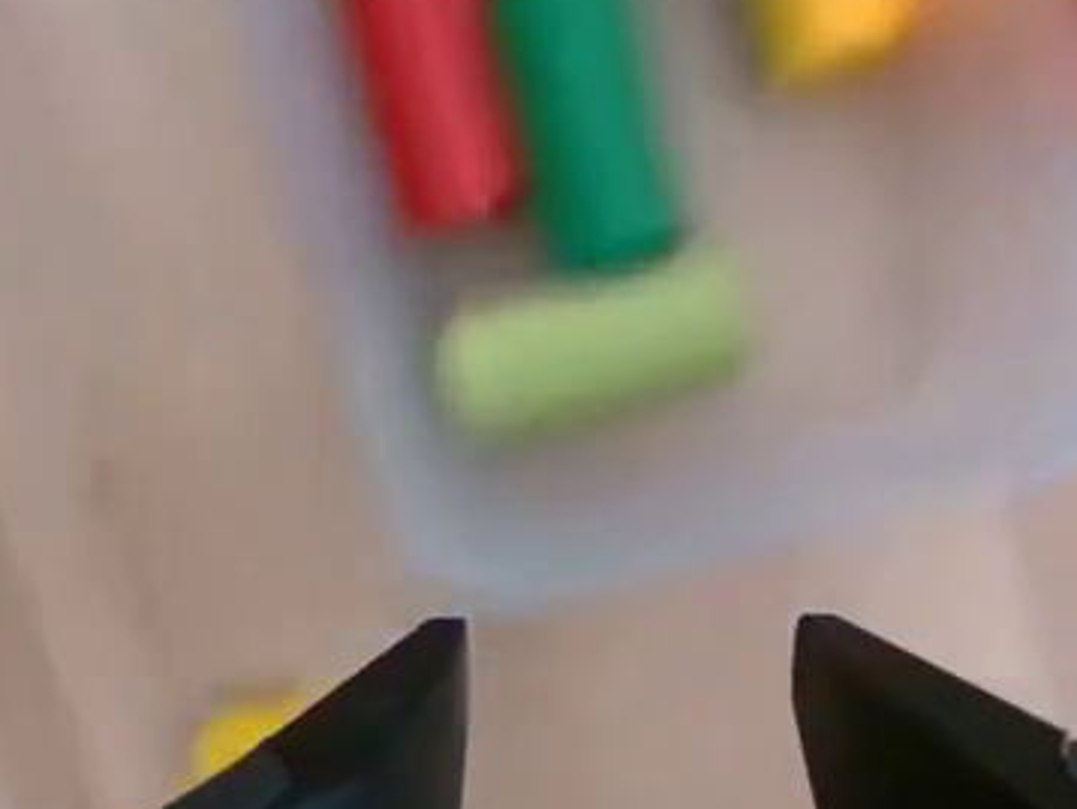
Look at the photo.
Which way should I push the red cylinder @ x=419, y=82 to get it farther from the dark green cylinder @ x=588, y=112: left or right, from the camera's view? left
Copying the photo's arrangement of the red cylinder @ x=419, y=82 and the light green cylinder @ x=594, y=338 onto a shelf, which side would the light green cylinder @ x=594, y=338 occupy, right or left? right
